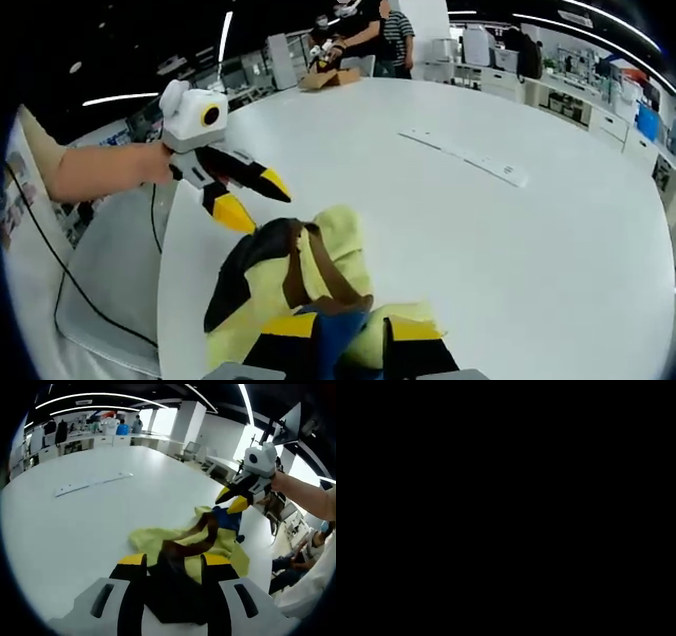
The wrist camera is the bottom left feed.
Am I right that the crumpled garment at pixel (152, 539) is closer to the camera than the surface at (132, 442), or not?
Yes.

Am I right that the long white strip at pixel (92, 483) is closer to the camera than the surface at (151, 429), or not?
Yes.

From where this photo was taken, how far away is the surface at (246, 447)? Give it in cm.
300.7 cm.

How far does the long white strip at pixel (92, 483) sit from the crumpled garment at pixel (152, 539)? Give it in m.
0.274 m.

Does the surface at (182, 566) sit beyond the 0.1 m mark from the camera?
Yes.

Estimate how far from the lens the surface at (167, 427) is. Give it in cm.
412.2 cm.

